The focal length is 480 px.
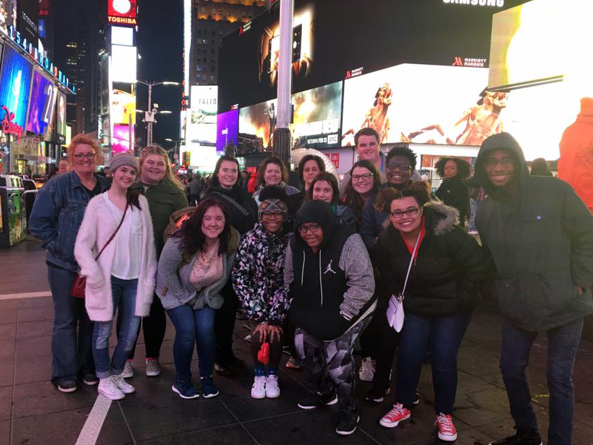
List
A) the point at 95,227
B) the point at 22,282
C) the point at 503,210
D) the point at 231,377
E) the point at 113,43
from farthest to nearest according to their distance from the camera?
the point at 113,43
the point at 22,282
the point at 231,377
the point at 95,227
the point at 503,210

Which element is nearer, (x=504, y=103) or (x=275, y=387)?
(x=275, y=387)

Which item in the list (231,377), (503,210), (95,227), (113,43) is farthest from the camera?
(113,43)

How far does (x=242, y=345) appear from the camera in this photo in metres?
5.45

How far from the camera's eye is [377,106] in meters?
30.7

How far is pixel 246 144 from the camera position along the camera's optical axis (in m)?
53.1

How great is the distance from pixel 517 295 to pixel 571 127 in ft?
12.7

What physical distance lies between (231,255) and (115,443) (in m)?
1.65

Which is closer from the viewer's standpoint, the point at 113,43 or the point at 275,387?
the point at 275,387

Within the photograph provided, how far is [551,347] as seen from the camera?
3.07 metres

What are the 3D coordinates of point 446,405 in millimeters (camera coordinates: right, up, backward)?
(1056, -1295, -3449)

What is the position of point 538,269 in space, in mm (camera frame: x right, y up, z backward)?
(1478, -287, -2989)

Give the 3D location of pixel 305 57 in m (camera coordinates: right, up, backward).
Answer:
(0.69, 13.54, -39.65)

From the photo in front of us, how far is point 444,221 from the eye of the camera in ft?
10.9

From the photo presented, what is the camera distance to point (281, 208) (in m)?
4.02

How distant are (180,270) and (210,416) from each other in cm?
116

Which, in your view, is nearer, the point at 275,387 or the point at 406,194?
the point at 406,194

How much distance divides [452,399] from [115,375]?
2704 millimetres

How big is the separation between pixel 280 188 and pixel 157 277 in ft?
4.24

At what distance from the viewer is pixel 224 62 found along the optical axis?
59.6m

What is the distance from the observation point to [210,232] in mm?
3930

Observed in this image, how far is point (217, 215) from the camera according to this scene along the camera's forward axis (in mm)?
3930

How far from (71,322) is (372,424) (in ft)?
8.46
